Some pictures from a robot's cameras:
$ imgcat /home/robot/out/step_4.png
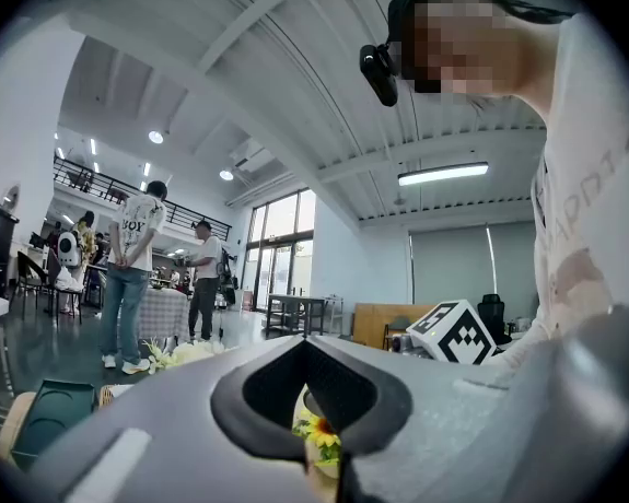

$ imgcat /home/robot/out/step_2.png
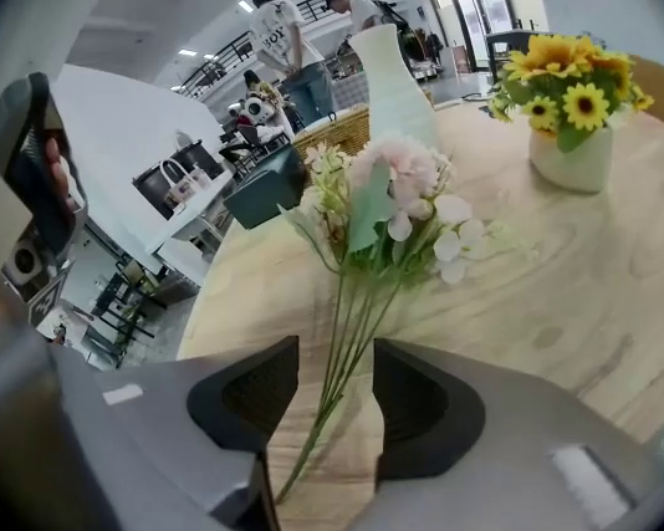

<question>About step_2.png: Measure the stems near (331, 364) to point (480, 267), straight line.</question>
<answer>The distance from the stems near (331, 364) to point (480, 267) is 0.16 m.</answer>
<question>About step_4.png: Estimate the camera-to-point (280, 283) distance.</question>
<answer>Measured from the camera, point (280, 283) is 5.13 m away.</answer>
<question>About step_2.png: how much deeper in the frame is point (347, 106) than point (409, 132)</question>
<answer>Point (347, 106) is more remote from the camera than point (409, 132) by 1.29 m.</answer>
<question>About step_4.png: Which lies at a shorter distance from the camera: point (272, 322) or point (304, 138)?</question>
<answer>Point (272, 322) and point (304, 138) differ in depth, and the closer of them is point (304, 138).</answer>
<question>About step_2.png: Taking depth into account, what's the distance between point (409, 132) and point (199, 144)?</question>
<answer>Measured point to point, point (409, 132) and point (199, 144) are 3.26 m apart.</answer>
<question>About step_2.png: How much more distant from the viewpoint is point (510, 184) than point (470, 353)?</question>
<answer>Point (510, 184) sits deeper in the scene than point (470, 353), by 0.05 m.</answer>
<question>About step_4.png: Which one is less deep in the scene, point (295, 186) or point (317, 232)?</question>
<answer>The nearer to the camera, of point (295, 186) and point (317, 232), is point (317, 232).</answer>
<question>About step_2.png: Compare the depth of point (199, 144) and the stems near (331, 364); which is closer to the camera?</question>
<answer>Depth-wise, of point (199, 144) and the stems near (331, 364), the nearer is the stems near (331, 364).</answer>
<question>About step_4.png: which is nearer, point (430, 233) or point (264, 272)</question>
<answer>Of point (430, 233) and point (264, 272), the one in front from the camera's view is point (430, 233).</answer>
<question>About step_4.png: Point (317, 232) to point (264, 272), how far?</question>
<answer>Point (317, 232) and point (264, 272) sit about 2.43 m from each other.</answer>
